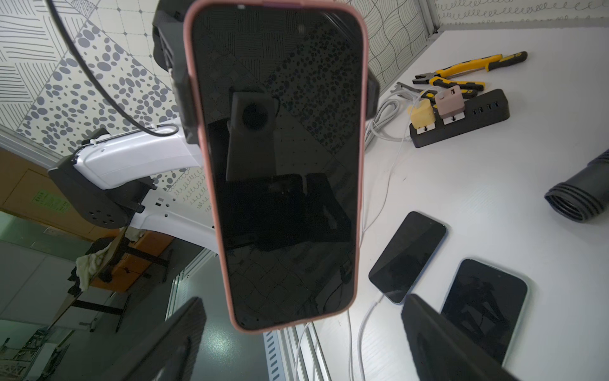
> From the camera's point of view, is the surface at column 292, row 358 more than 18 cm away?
yes
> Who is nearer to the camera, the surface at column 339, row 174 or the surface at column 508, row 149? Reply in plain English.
Between the surface at column 339, row 174 and the surface at column 508, row 149, the one that comes first in depth is the surface at column 339, row 174.
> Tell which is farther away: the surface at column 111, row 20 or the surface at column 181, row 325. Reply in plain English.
In terms of distance to the camera, between the surface at column 111, row 20 and the surface at column 181, row 325 the larger belongs to the surface at column 111, row 20.
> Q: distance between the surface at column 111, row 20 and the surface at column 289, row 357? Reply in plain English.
In the real scene, the surface at column 111, row 20 and the surface at column 289, row 357 are separated by 77.1 cm, point to point.
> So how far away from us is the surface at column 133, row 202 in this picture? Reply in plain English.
The range from the camera to the surface at column 133, row 202 is 35.5 cm.
